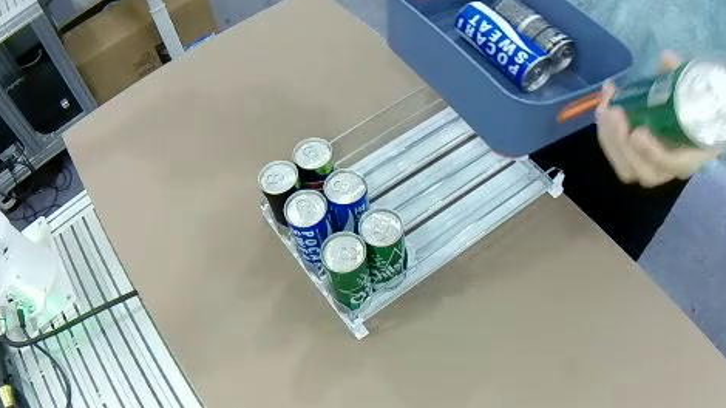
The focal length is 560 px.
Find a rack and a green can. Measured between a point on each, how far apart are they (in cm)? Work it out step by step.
Rack: at (428, 170), depth ≈ 82.6 cm
Green can: at (346, 255), depth ≈ 61.8 cm
Gap in the image plane ≈ 17.1 cm
Depth gap = 82.6 - 61.8 = 20.8 cm
Straight-line distance = √(gap in the image plane² + depth gap²) = √(17.1² + 20.8²) = 26.9 cm
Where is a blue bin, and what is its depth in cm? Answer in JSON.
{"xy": [518, 121], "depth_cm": 56.7}
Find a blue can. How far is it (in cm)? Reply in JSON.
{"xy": [518, 57], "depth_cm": 61.6}
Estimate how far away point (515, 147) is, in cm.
60.8
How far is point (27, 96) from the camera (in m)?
1.825
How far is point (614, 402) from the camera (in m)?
0.670
